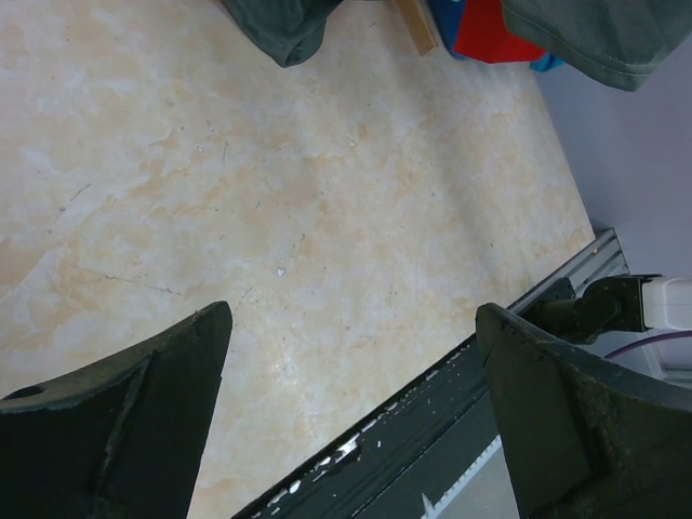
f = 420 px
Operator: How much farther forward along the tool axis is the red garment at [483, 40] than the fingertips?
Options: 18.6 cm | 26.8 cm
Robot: 26.8 cm
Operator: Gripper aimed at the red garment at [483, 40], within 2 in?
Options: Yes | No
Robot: No
